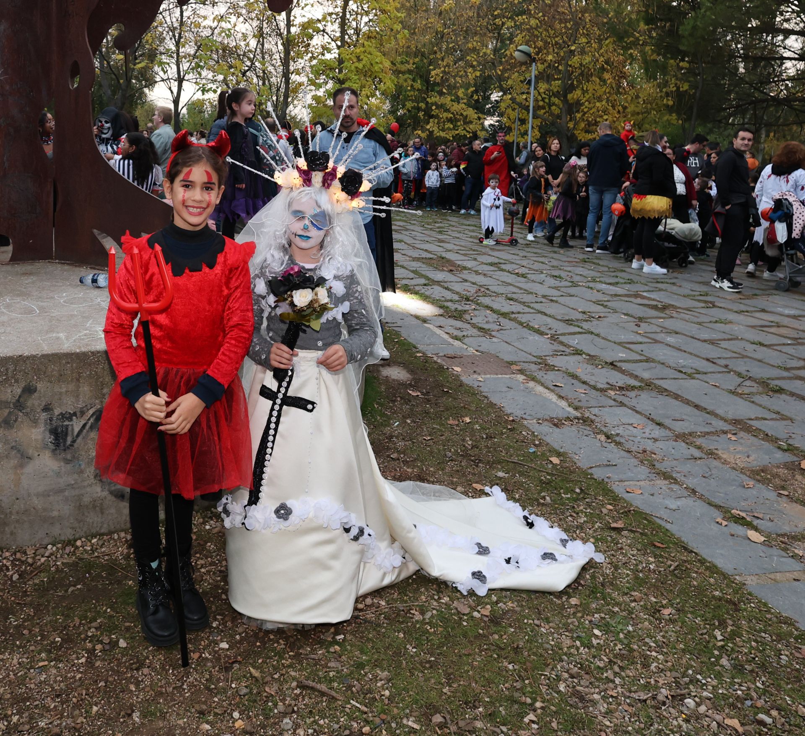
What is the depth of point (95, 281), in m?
4.10
